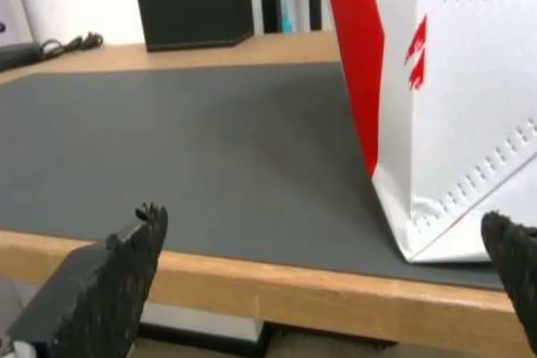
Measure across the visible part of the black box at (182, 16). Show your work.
Actual span: about 22.5 cm
Edges: (142, 21), (251, 8)
Span in the image = sqrt((251 - 142)^2 + (21 - 8)^2) = 110 px
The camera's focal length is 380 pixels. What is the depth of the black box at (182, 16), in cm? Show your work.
Distance from the camera = focal length * actual span / span in the image = 380 * 22.5 / 110 = 77.7 cm
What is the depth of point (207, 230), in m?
0.254
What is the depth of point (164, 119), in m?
0.432
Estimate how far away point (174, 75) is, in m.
0.596
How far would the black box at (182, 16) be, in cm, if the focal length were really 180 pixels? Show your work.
Distance from the camera = focal length * actual span / span in the image = 180 * 22.5 / 110 = 36.8 cm
